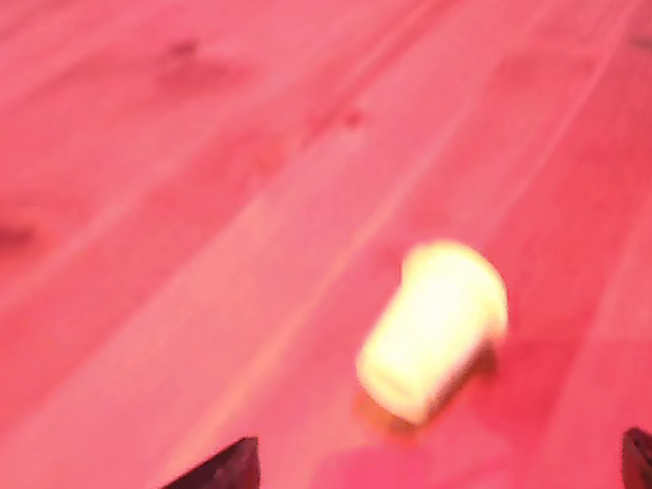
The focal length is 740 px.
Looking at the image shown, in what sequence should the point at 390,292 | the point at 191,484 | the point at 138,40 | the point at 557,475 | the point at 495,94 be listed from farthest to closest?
the point at 138,40 > the point at 495,94 > the point at 390,292 > the point at 557,475 > the point at 191,484

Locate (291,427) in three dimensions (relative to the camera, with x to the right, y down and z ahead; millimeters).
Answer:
(-10, 54, 217)

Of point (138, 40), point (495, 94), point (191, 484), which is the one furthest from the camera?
point (138, 40)

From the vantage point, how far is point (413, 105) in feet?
1.134

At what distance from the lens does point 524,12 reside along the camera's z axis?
0.414 metres

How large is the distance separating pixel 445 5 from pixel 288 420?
11.31 inches

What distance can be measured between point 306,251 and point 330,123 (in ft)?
0.281

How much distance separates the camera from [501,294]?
0.718 feet

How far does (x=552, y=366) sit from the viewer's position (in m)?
0.227

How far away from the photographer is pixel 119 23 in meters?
0.419

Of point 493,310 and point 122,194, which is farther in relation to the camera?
point 122,194

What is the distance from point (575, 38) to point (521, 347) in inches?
8.70

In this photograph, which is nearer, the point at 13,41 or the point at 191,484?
the point at 191,484

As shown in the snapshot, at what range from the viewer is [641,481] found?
0.110 meters

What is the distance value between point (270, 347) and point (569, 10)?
0.282 metres

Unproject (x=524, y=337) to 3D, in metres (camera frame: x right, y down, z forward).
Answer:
(0.065, 0.030, 0.236)

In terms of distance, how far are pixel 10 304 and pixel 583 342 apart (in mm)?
192

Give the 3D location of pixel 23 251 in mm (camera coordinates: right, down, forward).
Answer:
(-109, 3, 284)

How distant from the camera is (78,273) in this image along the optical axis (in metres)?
0.273

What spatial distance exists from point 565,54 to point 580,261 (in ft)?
0.514

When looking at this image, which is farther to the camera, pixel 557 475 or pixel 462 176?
pixel 462 176

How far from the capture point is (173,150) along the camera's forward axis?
1.077 feet

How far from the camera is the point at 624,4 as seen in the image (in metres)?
0.416
